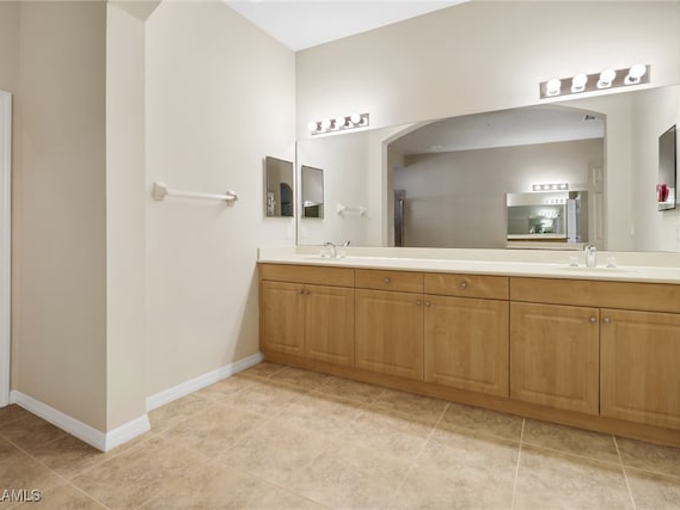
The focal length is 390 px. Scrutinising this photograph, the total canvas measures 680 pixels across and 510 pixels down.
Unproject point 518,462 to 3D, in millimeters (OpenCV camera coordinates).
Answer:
(811, 946, 1756)

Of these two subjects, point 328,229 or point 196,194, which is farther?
point 328,229

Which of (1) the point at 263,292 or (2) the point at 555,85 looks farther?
(1) the point at 263,292

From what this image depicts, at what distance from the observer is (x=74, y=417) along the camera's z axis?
2.02 metres

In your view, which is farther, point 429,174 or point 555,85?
point 429,174

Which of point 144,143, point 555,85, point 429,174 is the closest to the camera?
point 144,143

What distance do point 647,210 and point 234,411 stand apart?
2.71 meters

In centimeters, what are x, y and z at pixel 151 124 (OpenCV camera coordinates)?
(-113, -78, 231)

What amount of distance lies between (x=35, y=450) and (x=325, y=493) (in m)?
1.44

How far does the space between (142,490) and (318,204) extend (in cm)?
242

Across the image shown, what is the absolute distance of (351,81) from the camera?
331 centimetres

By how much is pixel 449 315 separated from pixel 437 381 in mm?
420

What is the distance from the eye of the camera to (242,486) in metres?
1.60

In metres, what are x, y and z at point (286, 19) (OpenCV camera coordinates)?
(-0.42, -1.85, 3.04)

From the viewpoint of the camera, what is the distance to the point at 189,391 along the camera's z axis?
2551 millimetres

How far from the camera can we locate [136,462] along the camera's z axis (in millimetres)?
1761

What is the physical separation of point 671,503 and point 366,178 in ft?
8.56

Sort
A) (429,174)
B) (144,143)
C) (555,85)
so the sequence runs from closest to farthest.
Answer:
(144,143) < (555,85) < (429,174)

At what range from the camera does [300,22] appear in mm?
3075

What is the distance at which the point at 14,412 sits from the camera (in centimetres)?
225

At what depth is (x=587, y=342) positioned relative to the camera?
197cm

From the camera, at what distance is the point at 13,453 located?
183 cm

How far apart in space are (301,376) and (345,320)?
0.55 meters
